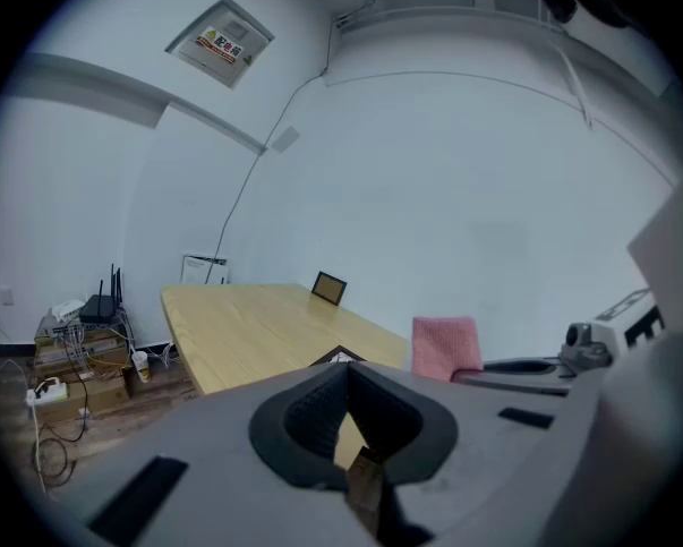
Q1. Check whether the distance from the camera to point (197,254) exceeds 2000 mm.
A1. No

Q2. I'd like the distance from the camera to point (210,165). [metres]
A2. 0.729 m

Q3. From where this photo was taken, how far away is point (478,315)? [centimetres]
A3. 49.4 cm

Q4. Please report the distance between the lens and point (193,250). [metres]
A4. 0.825 m

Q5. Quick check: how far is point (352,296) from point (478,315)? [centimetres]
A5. 49.0 cm

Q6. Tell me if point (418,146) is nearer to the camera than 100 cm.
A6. Yes

